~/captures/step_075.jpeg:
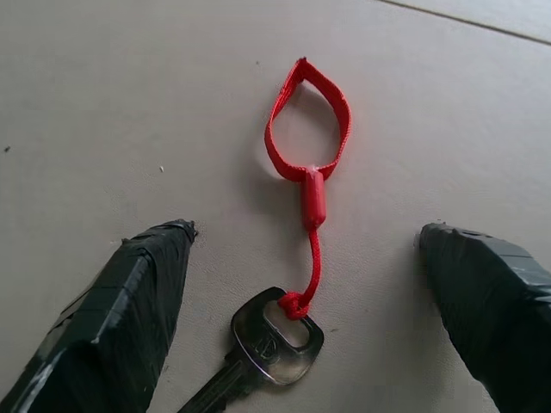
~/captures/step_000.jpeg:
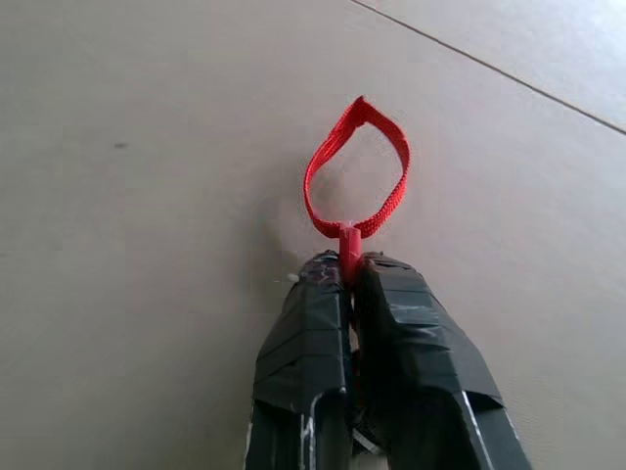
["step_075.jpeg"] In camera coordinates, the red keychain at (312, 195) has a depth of 101 mm.
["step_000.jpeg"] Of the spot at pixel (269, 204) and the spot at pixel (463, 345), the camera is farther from the spot at pixel (269, 204).
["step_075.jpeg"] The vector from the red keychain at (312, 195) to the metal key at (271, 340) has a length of 42 mm.
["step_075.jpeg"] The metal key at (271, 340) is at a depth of 91 mm.
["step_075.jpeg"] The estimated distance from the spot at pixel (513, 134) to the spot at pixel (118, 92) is 147 mm.
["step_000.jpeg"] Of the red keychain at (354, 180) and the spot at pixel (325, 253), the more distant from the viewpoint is the red keychain at (354, 180).
